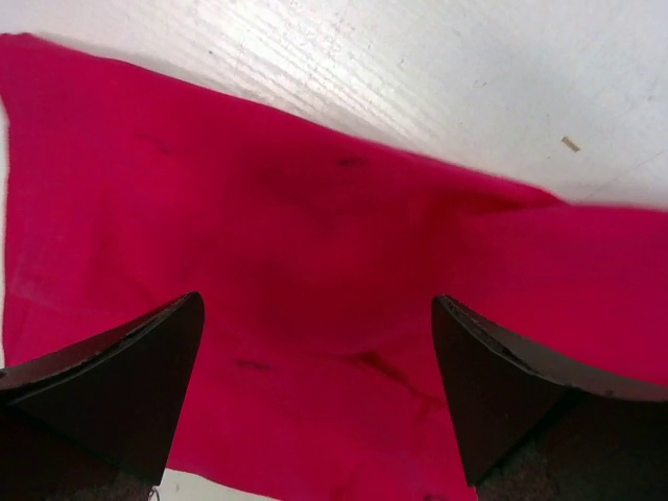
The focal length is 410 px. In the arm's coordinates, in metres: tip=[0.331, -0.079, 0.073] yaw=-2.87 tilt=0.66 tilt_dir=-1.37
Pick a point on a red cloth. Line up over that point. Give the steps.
Red cloth: at (313, 271)
Where the gripper would land: (317, 266)
Gap right in the picture ≈ -0.002 m
Gap up in the picture ≈ -0.003 m
Picture right, in the arm's axes = (cos(yaw), sin(yaw)) = (cos(-2.87), sin(-2.87)) = (-0.963, -0.268)
Picture up, in the arm's axes = (-sin(yaw), cos(yaw)) = (0.268, -0.963)
Move = gap right × picture right + gap up × picture up = -0.002 × (-0.963, -0.268) + (-0.003) × (0.268, -0.963) = (0.001, 0.003) m
Goal = tip + move = (0.331, -0.079) + (0.001, 0.003) = (0.332, -0.076) m
Length of the move = √(0.001² + 0.003²) = 0.003 m
Lined up before the move (within 0.02 m)? 0.003 < 0.02, so yes
